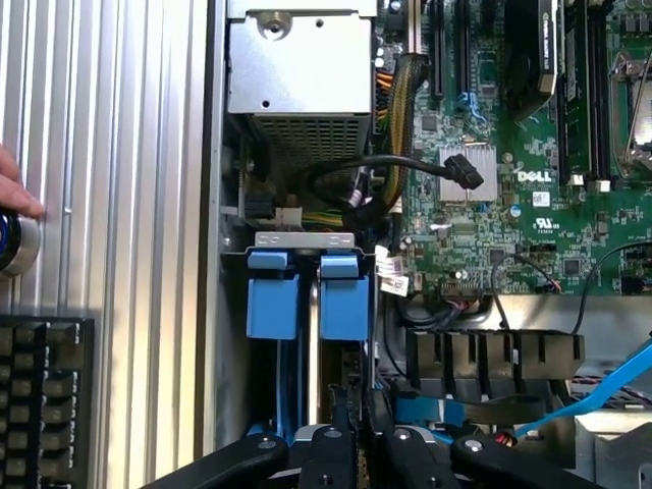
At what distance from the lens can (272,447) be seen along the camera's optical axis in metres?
0.102

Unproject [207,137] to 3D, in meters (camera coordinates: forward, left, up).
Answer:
(0.170, 0.050, 0.048)

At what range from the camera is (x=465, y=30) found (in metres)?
0.318

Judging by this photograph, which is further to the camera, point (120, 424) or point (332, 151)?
point (120, 424)

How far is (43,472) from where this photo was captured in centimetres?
29.8

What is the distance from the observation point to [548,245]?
306mm

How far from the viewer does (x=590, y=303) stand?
32.1 cm

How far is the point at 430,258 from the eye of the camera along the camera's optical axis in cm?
31.5

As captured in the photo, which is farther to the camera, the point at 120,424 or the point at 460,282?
the point at 120,424

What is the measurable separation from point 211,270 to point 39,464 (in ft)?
0.865

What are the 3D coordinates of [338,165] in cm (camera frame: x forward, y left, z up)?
(23.8, -0.8, 5.0)

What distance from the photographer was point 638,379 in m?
0.269

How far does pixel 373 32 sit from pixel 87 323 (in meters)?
0.305

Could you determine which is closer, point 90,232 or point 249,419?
point 249,419

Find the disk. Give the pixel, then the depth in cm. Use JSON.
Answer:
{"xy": [343, 296], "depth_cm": 17.7}

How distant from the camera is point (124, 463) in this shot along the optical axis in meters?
0.332

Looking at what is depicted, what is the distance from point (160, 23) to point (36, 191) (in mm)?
186

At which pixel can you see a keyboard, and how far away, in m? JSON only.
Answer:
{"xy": [41, 397], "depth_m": 0.303}

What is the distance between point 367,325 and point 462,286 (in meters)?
0.159
